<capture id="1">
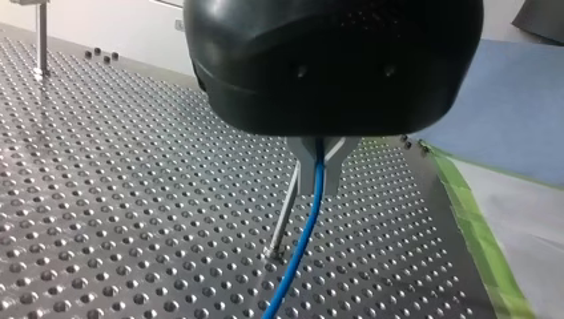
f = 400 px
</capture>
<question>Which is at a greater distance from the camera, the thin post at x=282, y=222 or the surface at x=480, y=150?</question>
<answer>the surface at x=480, y=150</answer>
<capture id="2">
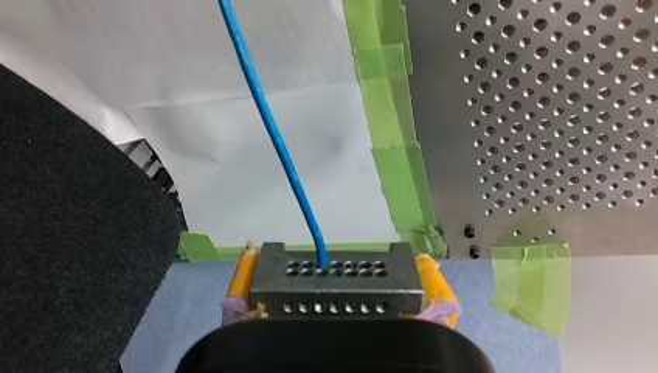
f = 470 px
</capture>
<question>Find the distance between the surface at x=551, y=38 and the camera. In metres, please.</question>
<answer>0.319 meters</answer>
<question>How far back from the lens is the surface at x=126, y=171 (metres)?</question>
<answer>0.516 meters</answer>
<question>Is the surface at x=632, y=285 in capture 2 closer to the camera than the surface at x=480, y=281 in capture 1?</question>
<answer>no</answer>
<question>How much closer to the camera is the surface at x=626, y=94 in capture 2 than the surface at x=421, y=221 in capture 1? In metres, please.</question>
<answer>0.125 meters</answer>
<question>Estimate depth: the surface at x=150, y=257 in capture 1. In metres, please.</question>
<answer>0.297 meters</answer>
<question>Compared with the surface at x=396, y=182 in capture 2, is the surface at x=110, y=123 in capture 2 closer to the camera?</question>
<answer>no</answer>
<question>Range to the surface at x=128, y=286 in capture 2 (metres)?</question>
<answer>0.484 meters</answer>
